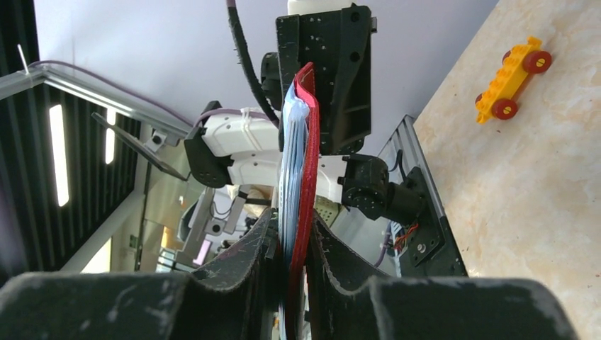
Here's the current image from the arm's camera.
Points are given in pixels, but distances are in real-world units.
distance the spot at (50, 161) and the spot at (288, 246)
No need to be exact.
137 inches.
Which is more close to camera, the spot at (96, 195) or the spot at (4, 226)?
The spot at (4, 226).
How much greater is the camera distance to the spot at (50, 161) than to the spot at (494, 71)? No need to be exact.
89 inches.
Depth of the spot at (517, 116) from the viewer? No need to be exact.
16 inches.
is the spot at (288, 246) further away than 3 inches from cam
Yes.
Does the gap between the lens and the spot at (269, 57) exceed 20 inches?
No.
